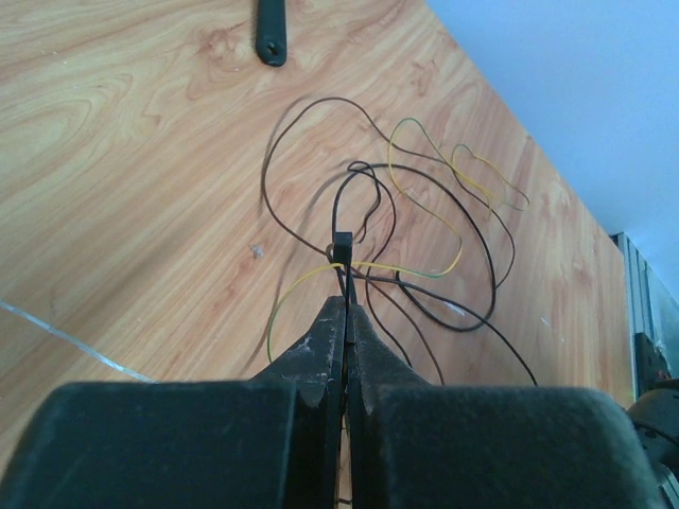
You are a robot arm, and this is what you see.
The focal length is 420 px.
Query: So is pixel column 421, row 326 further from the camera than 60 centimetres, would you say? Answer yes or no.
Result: No
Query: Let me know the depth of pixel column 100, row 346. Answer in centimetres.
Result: Maybe 17.3 centimetres.
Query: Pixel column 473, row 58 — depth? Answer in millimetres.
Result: The camera is 611 millimetres from pixel column 473, row 58.
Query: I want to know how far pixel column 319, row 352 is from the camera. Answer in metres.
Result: Looks like 0.094 metres.
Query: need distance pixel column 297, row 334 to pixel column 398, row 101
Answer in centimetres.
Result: Around 26.7 centimetres.
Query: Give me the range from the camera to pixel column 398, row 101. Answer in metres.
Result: The camera is 0.399 metres from pixel column 398, row 101.
